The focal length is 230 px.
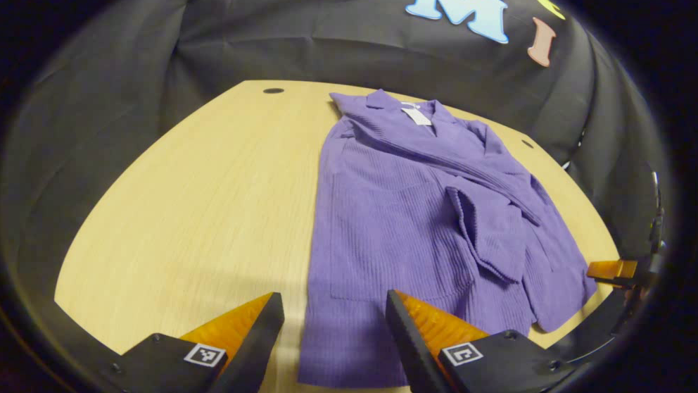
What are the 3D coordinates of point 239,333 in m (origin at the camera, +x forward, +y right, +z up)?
(0.081, -0.052, -0.076)

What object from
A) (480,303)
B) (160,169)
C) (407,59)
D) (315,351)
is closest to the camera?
(315,351)

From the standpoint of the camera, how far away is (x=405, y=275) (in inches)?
7.41

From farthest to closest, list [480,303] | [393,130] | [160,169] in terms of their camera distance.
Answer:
[393,130], [160,169], [480,303]

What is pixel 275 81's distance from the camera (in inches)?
26.30

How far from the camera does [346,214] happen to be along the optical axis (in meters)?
0.233

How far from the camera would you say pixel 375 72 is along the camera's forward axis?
27.30 inches

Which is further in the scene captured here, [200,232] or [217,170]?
[217,170]

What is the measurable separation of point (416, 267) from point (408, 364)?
12.3cm

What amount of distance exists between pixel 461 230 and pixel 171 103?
1.243 meters

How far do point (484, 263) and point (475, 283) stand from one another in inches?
1.32

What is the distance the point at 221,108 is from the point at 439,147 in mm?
492

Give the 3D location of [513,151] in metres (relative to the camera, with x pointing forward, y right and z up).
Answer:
(0.555, 0.517, 0.166)

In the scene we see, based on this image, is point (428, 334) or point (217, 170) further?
point (217, 170)

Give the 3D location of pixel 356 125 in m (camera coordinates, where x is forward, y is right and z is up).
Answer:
(0.376, 0.014, 0.140)

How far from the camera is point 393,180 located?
287mm

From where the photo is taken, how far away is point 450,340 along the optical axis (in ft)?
0.252

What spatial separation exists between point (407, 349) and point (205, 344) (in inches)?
3.81

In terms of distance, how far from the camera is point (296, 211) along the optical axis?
0.758 feet

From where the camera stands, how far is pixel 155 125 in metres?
0.690

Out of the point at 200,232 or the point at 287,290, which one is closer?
the point at 287,290

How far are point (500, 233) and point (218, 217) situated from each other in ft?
1.064

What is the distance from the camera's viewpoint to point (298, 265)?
0.600 ft
